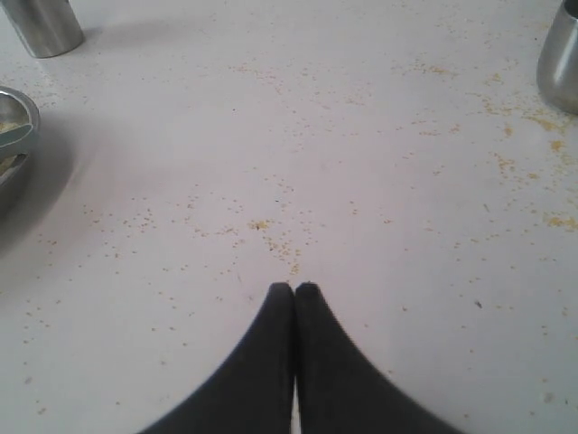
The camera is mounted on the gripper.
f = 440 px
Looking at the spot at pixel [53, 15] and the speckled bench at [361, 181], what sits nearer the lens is the speckled bench at [361, 181].
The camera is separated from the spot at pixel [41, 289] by 10.9 inches.
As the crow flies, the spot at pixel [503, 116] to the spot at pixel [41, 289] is 14.3 inches.
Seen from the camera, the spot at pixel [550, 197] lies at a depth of 11.8 inches.
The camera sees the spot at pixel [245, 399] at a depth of 2.6 inches.
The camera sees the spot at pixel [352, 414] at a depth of 2.5 inches.
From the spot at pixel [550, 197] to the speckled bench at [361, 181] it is 4.9 inches.
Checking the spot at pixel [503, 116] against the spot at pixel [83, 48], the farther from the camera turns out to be the spot at pixel [83, 48].
